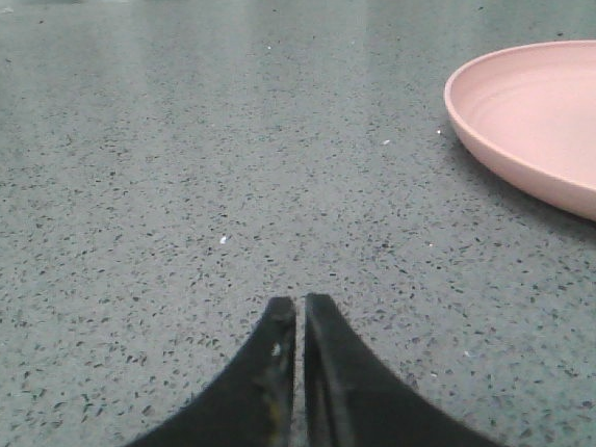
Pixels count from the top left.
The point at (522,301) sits 18.6 cm from the camera.
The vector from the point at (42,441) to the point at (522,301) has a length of 16.0 cm.
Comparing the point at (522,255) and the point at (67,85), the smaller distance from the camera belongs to the point at (522,255).
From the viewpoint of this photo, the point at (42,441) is 14.7 cm away.
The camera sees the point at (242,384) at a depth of 7.5 cm.
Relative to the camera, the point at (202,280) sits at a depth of 20.0 cm.
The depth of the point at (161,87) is 37.7 cm.
